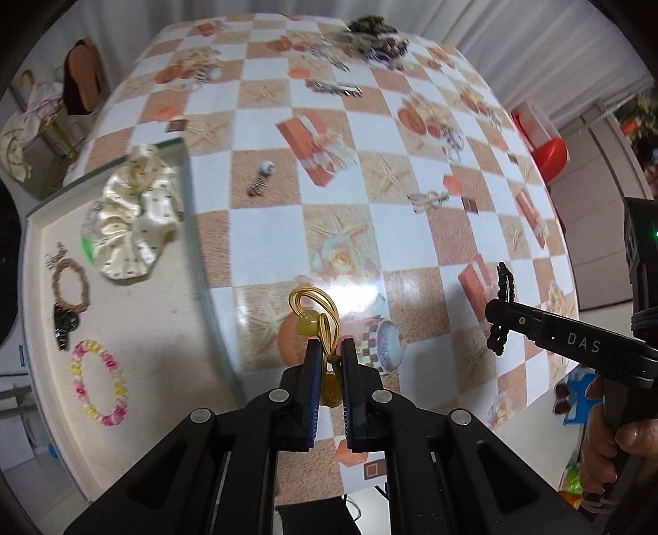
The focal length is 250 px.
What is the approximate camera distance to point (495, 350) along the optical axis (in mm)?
178

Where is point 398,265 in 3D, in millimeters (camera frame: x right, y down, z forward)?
(60, -14, 223)

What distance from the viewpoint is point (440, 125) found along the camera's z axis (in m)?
0.290

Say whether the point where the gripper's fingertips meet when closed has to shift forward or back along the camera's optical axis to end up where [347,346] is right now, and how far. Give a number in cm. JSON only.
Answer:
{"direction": "back", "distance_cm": 2.2}

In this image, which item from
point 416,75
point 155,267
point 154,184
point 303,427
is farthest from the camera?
point 416,75

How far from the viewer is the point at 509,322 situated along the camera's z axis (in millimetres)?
153

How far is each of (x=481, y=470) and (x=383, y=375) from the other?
0.539 feet

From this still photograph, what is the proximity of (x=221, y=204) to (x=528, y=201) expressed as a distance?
0.436m

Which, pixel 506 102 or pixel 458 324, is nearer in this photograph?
pixel 458 324

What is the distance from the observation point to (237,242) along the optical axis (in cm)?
19.3

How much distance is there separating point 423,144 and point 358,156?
0.100m

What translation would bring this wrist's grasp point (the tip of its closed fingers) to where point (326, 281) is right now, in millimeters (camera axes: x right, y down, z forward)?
(-4, -35, 74)

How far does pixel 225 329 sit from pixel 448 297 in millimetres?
202

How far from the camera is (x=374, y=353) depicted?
202 mm

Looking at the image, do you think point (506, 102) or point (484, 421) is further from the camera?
point (506, 102)

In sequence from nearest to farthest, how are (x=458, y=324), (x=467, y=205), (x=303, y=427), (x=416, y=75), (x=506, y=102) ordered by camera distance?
(x=303, y=427) → (x=458, y=324) → (x=467, y=205) → (x=416, y=75) → (x=506, y=102)

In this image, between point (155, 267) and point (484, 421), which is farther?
point (484, 421)

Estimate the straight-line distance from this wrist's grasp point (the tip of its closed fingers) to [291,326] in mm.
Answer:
68

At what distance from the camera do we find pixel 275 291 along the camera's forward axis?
19.3 centimetres

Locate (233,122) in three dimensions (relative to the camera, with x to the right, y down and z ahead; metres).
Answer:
(-0.103, -0.167, 0.215)

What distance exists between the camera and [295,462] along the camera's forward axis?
167 mm

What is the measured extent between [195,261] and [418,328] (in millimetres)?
197

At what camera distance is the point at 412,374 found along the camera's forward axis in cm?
20.6

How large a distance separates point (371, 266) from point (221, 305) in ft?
0.421

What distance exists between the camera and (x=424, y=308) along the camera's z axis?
222 millimetres

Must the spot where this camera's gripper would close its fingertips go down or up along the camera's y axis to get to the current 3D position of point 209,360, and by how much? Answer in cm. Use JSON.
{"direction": "down", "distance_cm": 2.4}

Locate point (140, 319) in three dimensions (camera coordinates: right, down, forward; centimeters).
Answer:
(-15.0, 3.0, 15.6)
